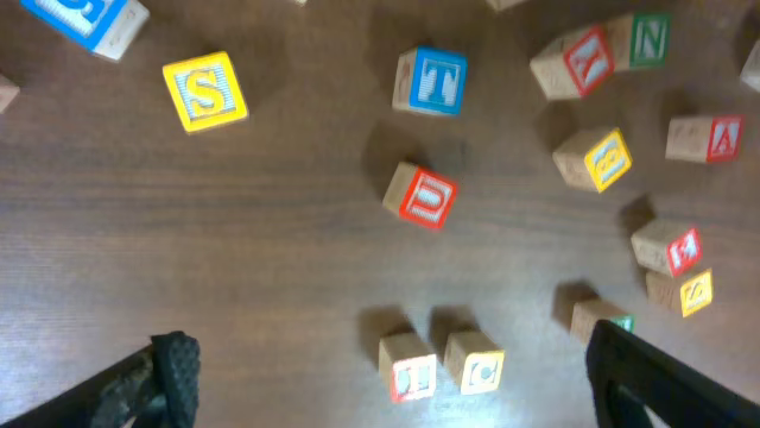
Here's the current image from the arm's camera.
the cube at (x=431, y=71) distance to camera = 208 mm.
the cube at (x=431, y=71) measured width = 39 mm.
